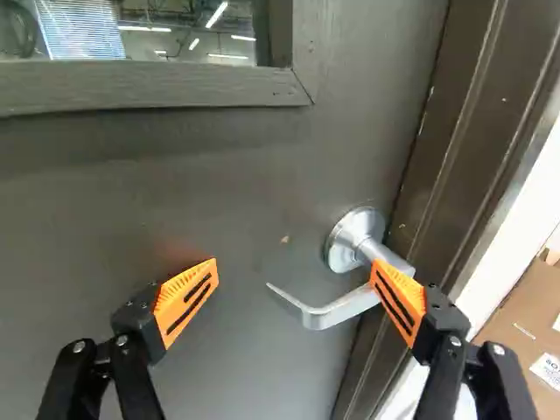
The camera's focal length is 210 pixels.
(1) Which is closer: the spot at [71, 164], the silver lever handle located at [337, 310]?
Solution: The spot at [71, 164].
(2) How far from the camera would you say the spot at [486, 171] is? Roughly is fine.
Solution: 18 cm.
(3) the depth at the spot at [112, 220]? Roughly is fine.
Solution: 12 cm.
(4) Tell me the distance from the camera to the spot at [137, 20]. Roughly is fine.
Solution: 10 cm.
(5) Estimate the distance between the camera and the spot at [135, 10]. Roughly is fine.
Solution: 10 cm.
